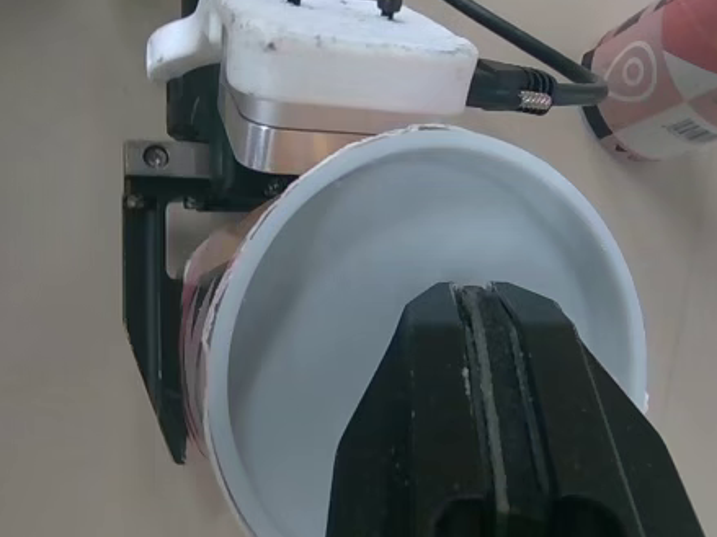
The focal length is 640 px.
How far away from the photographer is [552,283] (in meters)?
0.111

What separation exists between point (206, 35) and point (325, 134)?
0.053m

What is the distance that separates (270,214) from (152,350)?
0.112 metres

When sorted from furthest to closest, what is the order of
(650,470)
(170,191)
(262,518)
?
1. (170,191)
2. (262,518)
3. (650,470)

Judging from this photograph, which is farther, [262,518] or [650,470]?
[262,518]

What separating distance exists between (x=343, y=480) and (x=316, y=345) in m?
0.044

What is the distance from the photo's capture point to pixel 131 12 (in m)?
0.218

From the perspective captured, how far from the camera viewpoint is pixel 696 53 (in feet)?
0.721

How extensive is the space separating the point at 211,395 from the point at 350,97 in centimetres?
5.8

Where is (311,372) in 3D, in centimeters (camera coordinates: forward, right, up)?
(10.5, -0.7, -1.7)

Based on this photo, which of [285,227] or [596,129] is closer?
[285,227]

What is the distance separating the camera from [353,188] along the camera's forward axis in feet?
0.340

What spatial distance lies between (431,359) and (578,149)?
0.234m

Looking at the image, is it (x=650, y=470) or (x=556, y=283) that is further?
(x=556, y=283)

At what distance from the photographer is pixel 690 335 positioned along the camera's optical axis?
28.5 cm

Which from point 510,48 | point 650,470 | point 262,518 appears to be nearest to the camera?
point 650,470

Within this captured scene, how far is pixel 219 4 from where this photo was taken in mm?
125

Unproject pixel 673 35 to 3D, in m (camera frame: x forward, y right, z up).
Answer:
(0.226, 0.117, 0.087)

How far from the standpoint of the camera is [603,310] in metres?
0.109

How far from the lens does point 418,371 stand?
6.7 centimetres

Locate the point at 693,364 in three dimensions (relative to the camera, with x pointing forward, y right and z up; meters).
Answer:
(0.283, 0.153, -0.044)

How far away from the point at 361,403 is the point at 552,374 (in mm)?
21

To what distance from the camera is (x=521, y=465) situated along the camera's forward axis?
0.060 m
